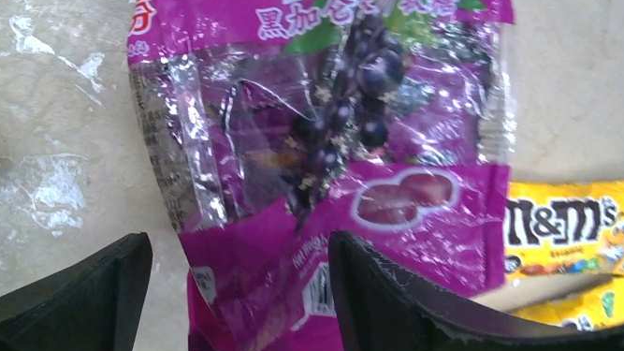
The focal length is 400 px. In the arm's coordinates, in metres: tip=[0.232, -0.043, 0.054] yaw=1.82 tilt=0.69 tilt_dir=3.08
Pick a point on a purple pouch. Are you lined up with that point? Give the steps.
Purple pouch: at (320, 80)
Where the gripper would land if it went straight down: (240, 240)
Offset right in the image: about 0.020 m
Offset up in the image: about 0.057 m
Image right, in the arm's axes = (cos(yaw), sin(yaw)) = (cos(1.82), sin(1.82)) = (-0.247, 0.969)
Image up, in the arm's axes = (-sin(yaw), cos(yaw)) = (-0.969, -0.247)
Move = offset right * image right + offset up * image up = 0.020 * (-0.247, 0.969) + 0.057 * (-0.969, -0.247) = (-0.060, 0.005) m
Target = tip + move = (0.232, -0.043) + (-0.060, 0.005) = (0.172, -0.038) m
Distance to move = sqrt((-0.060)^2 + 0.005^2) = 0.060 m
Lined up (within 0.02 m)? 0.060 >= 0.02, so no
